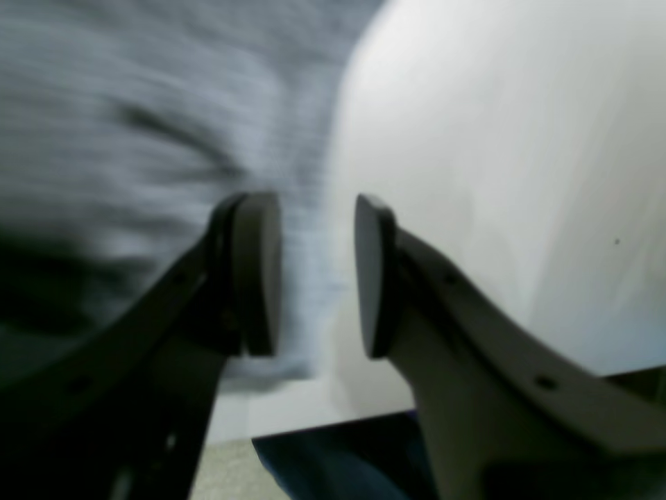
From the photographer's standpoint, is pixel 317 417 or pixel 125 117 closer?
pixel 125 117

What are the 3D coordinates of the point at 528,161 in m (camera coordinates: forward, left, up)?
(0.272, -0.137, 0.062)

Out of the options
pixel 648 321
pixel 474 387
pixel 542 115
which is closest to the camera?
pixel 474 387

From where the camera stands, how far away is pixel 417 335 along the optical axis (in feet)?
0.28

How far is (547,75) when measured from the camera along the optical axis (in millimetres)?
269

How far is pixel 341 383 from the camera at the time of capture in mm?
207

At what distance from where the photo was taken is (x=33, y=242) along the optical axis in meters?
0.12

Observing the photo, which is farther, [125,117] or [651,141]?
[651,141]

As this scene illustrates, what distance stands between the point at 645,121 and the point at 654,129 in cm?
2.0

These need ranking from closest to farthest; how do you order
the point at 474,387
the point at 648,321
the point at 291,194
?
the point at 474,387
the point at 291,194
the point at 648,321

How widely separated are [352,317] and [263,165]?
9.3 centimetres

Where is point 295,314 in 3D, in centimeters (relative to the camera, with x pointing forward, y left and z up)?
(18.5, 1.8, -3.1)

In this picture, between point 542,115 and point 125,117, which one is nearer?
point 125,117

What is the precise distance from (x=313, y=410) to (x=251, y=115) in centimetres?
14.9

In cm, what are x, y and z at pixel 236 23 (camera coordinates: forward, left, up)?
(14.9, 3.9, 9.0)

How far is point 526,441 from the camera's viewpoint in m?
0.05

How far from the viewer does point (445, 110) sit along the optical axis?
0.22 meters

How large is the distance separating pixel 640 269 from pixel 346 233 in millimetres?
356

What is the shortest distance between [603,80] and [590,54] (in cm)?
2.8

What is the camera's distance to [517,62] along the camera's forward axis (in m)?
0.25

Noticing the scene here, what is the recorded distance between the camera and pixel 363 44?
184mm

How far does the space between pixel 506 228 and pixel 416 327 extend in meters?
0.21

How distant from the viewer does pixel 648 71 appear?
0.34 meters
